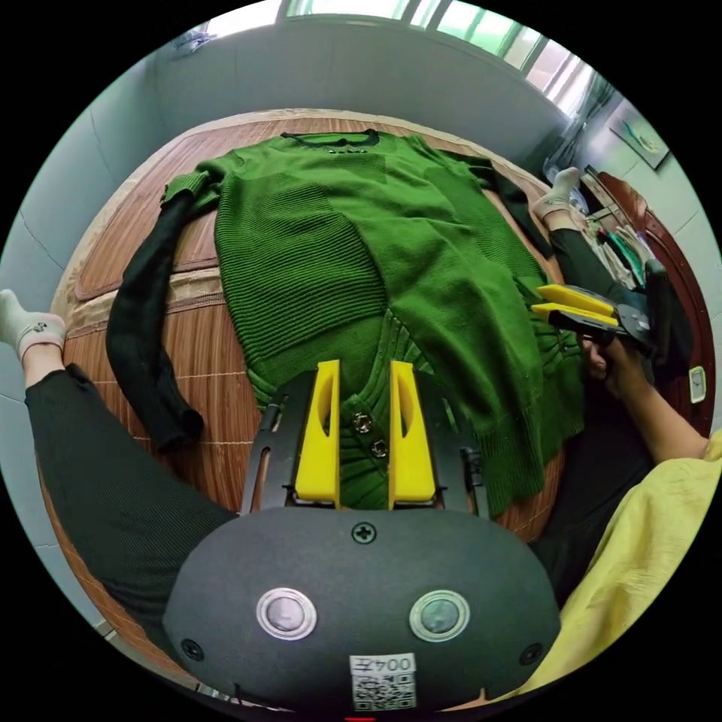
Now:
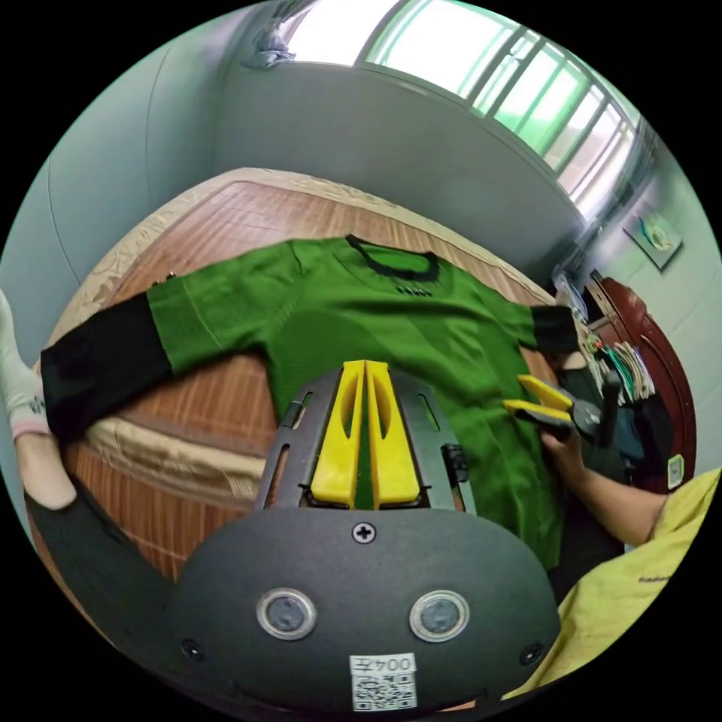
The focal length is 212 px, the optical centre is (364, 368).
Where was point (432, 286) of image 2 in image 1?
[368, 148]
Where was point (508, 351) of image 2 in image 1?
[465, 190]
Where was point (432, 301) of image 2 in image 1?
[370, 156]
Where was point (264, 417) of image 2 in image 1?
[204, 244]
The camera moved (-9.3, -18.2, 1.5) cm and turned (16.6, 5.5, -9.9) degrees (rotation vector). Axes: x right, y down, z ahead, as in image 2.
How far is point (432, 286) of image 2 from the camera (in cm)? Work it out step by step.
Match in image 1: (368, 148)
Lens distortion: too large to triangulate
Depth by eye ≈ 40.8 cm
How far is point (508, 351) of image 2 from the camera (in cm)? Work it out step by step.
Match in image 1: (465, 190)
Lens distortion: too large to triangulate
Depth by eye ≈ 40.5 cm
